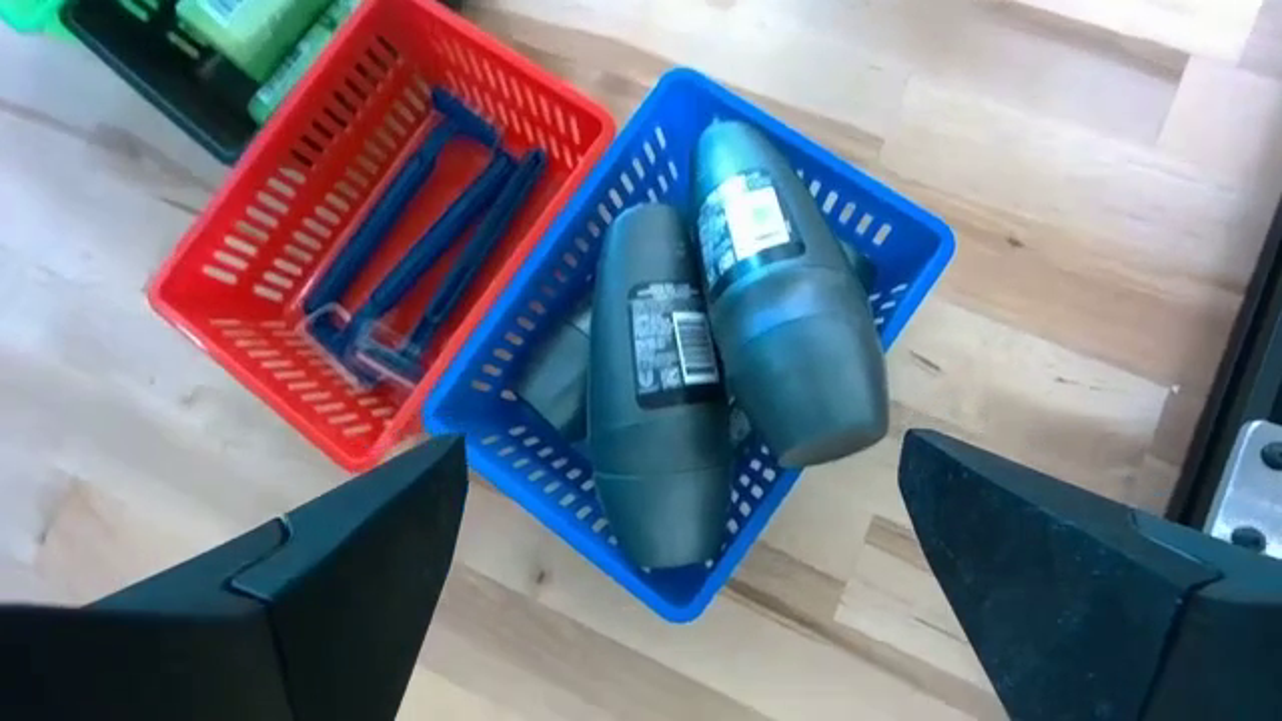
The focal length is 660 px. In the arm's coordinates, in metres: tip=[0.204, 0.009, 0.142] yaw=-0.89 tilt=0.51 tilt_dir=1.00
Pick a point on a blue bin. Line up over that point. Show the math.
Blue bin: at (531, 463)
Spot straight below the gripper: (724, 457)
Error right in the picture ≈ -0.070 m
Error up in the picture ≈ -0.004 m
Picture right, in the arm's axes = (cos(yaw), sin(yaw)) = (cos(-0.89), sin(-0.89)) = (0.629, -0.777)
Picture up, in the arm's axes = (-sin(yaw), cos(yaw)) = (0.777, 0.629)
Move = error right × picture right + error up × picture up = -0.070 × (0.629, -0.777) + (-0.004) × (0.777, 0.629) = (-0.047, 0.052) m
Target = tip + move = (0.204, 0.009) + (-0.047, 0.052) = (0.157, 0.061) m
Distance to move = √((-0.047)² + 0.052²) = 0.070 m
Lined up already (within 0.02 m)? 0.070 ≥ 0.02, so no
